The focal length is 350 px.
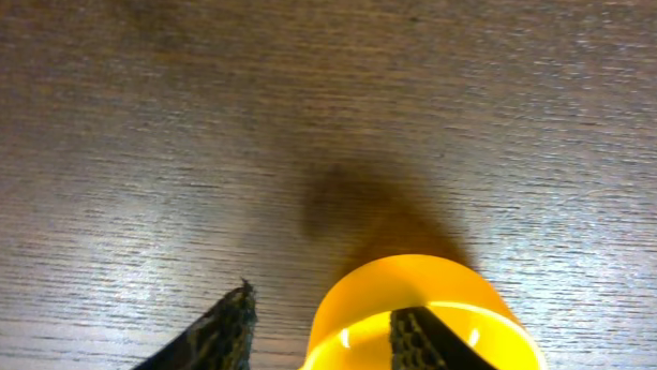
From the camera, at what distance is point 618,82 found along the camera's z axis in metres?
0.089

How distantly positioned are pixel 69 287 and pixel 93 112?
0.225 ft

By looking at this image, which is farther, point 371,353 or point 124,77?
point 371,353

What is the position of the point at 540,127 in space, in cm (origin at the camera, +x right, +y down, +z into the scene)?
(5.8, -1.6, 9.5)

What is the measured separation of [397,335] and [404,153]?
49 mm

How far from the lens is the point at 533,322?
12.0 centimetres

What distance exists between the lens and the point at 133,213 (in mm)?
112

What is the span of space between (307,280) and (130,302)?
66 millimetres

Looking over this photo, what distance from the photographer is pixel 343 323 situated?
0.301 ft

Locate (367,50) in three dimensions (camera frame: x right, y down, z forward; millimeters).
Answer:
(10, -35, 90)

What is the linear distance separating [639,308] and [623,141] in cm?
6.2

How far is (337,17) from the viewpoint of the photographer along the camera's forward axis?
0.087 m

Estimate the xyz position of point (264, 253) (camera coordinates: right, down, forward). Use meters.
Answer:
(-0.021, 0.023, 0.115)

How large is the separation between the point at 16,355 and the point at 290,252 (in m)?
0.125

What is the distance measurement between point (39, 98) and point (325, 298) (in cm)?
10.5

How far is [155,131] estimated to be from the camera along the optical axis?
3.96 inches

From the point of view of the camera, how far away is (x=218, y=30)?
0.089m

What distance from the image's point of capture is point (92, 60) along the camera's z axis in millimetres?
94

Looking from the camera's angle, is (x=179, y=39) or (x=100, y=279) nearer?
(x=179, y=39)

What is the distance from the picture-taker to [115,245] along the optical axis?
0.116m

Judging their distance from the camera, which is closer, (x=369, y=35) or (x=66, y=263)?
(x=369, y=35)
